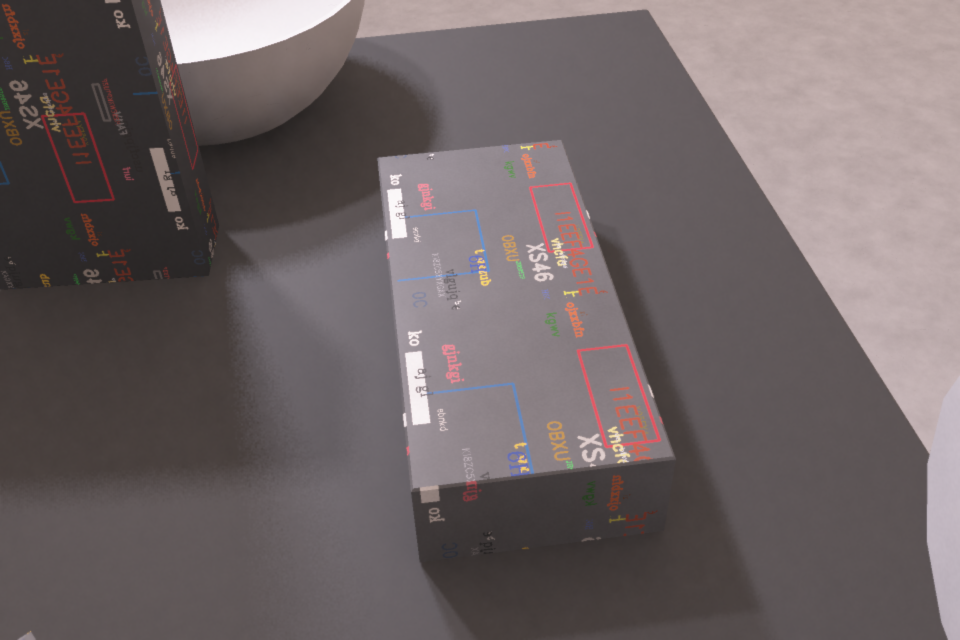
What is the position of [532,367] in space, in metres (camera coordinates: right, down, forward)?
(0.018, 0.017, 0.347)

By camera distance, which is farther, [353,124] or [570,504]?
[353,124]

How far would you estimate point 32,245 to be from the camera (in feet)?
1.418

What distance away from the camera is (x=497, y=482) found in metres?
0.312

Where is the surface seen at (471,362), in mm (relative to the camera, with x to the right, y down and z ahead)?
(-3, 15, 349)

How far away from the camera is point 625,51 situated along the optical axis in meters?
0.596

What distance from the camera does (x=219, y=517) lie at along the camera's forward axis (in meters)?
0.353

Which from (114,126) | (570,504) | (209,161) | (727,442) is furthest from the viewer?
(209,161)

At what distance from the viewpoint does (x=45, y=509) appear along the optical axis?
1.173 ft

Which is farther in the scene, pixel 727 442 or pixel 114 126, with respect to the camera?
pixel 114 126

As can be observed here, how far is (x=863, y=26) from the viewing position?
7.964 ft

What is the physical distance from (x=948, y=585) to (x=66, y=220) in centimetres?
37.1

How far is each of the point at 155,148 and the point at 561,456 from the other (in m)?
0.214

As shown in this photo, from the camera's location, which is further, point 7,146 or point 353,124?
point 353,124

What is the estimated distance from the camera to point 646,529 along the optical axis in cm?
34.0

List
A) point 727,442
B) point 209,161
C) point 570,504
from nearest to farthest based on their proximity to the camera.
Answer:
point 570,504 → point 727,442 → point 209,161

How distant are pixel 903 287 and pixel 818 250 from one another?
0.161 m

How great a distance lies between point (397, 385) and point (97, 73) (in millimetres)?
167

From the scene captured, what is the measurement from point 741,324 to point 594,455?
132mm

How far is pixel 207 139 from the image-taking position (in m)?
0.500

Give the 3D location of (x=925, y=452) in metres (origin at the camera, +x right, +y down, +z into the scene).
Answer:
(0.165, 0.049, 0.365)

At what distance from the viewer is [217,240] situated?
471mm
